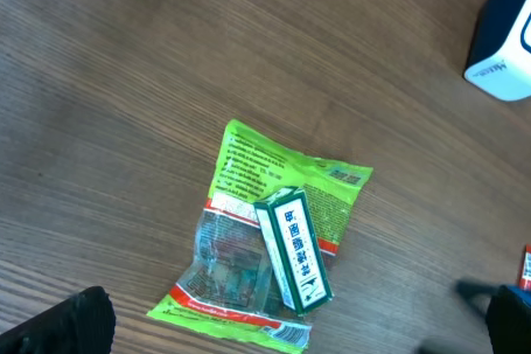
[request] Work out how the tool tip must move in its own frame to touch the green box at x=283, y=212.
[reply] Left by 1.5 centimeters / down by 7.9 centimeters / forward by 17.1 centimeters
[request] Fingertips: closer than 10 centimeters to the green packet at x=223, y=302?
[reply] No
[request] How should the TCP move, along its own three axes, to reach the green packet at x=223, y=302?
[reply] Left by 5.9 centimeters / down by 13.8 centimeters / forward by 14.0 centimeters
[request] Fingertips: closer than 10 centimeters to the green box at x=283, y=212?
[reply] No
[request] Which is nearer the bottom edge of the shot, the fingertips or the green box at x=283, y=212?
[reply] The fingertips
